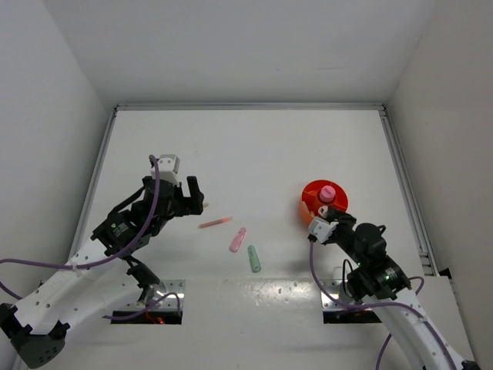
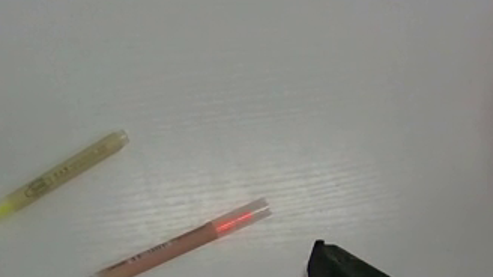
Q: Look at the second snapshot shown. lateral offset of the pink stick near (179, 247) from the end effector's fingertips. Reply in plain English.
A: Roughly 14 mm to the right for the pink stick near (179, 247).
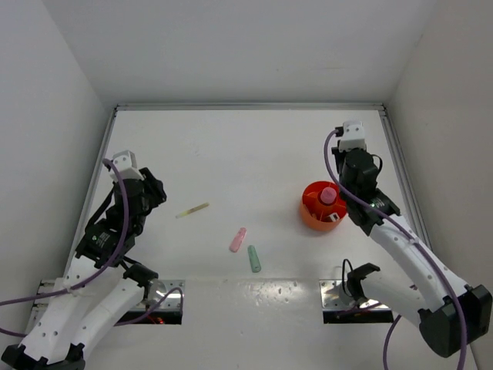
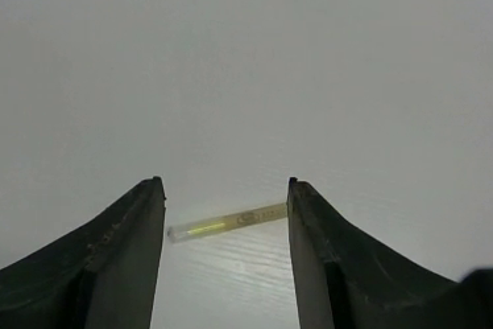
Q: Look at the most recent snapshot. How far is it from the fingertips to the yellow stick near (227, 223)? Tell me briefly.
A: roughly 240 mm
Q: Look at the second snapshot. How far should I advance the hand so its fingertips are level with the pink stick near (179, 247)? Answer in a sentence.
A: That'd be 120 mm.
